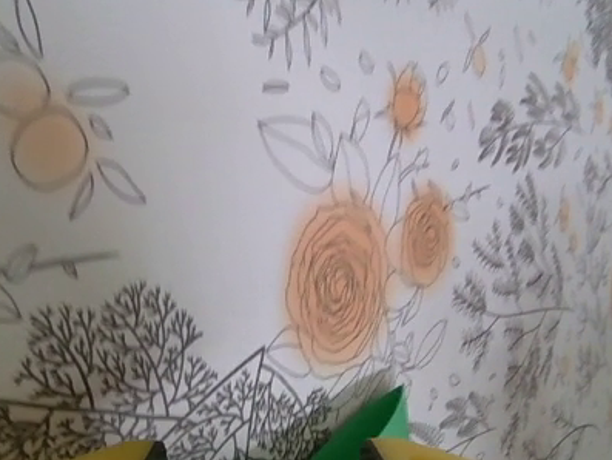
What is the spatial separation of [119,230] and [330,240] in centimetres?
5.7

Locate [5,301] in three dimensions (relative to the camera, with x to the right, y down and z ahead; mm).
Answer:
(-43, 10, 82)

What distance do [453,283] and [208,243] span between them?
0.333 ft

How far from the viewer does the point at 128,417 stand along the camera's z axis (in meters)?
0.099

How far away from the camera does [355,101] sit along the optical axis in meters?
0.148

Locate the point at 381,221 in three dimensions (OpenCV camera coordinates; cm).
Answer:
(1.9, -0.2, 15.8)

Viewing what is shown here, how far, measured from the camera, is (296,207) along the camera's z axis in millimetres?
131

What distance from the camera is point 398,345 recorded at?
0.543 feet

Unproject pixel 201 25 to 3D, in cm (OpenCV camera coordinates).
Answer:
(-1.9, -3.7, 11.0)

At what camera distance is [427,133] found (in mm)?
176

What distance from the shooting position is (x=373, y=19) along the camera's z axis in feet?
0.503

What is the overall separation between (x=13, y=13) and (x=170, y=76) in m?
0.028

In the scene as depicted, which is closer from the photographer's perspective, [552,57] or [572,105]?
[552,57]

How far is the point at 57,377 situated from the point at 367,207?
0.288 feet

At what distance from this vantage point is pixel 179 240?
0.107m

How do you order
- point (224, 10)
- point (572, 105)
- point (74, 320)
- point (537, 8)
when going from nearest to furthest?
point (74, 320) < point (224, 10) < point (537, 8) < point (572, 105)

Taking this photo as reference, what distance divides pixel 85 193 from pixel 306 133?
5.6 cm

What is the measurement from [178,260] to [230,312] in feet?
0.056

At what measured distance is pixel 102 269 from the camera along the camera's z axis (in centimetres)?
9.5

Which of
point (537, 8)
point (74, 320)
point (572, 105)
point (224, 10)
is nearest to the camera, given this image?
point (74, 320)

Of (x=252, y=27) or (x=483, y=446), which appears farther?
(x=483, y=446)

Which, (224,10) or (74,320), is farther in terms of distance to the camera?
(224,10)

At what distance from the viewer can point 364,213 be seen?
0.152 meters
